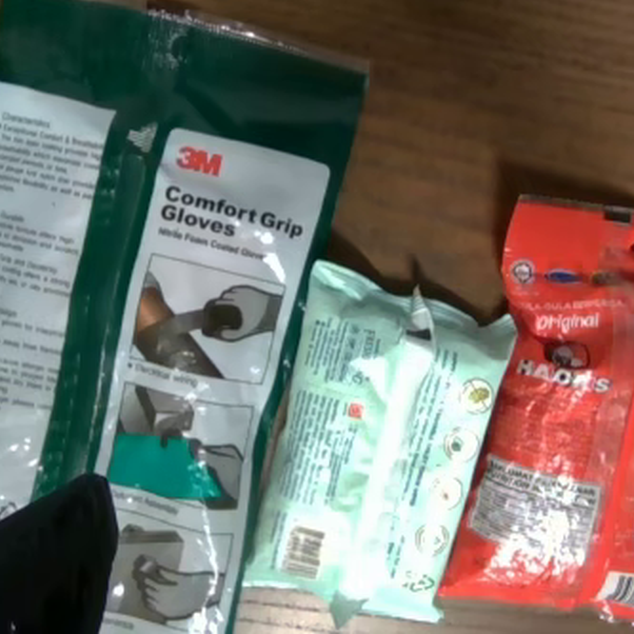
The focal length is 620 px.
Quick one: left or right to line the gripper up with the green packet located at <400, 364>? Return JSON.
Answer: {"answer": "right"}
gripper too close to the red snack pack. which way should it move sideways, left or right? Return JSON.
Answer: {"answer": "left"}
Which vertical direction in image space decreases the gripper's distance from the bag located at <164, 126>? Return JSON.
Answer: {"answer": "up"}
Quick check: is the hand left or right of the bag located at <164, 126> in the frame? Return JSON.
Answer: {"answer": "right"}
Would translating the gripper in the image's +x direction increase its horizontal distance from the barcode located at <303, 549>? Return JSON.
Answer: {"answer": true}
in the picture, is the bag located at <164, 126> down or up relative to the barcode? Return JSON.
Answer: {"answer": "up"}
